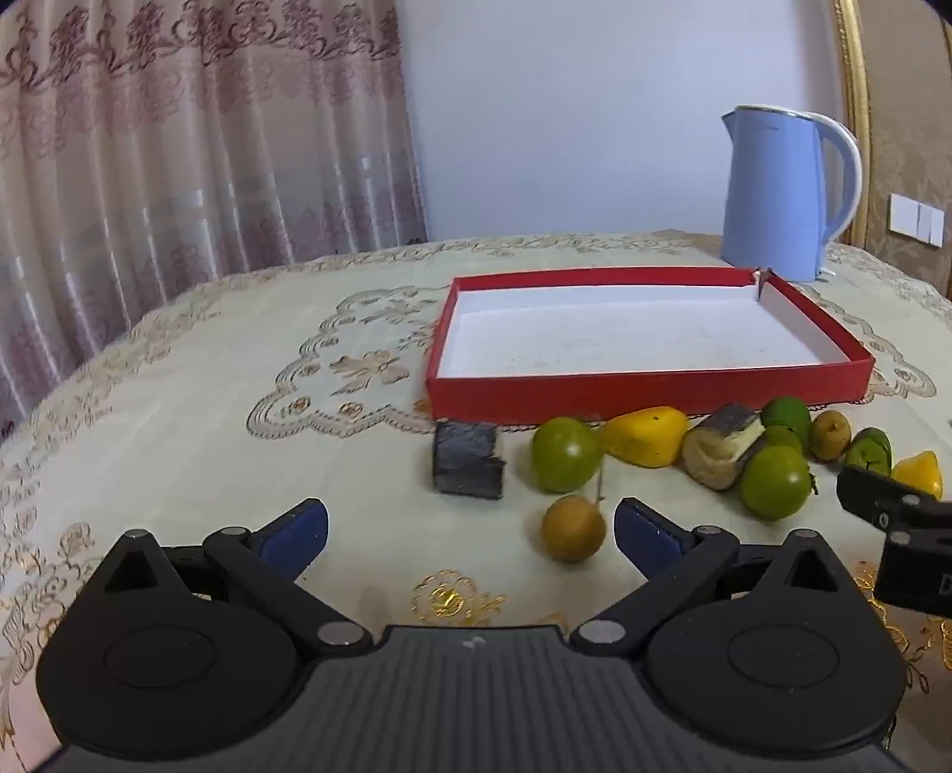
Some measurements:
Q: Tell me the width of the green round fruit at [566, 449] in the real world.
A: 3.4 centimeters
Q: Could you tell me the width of the small brown round fruit at [573, 524]?
A: 2.6 centimeters
Q: How far into the scene is the small brown round fruit at [573, 524], counting from the camera?
A: 16.6 centimeters
Q: If you measured straight from the pale blue kettle at [778, 226] to the red tray at [530, 347] with a ruler, what would you get?
A: 40.1 centimeters
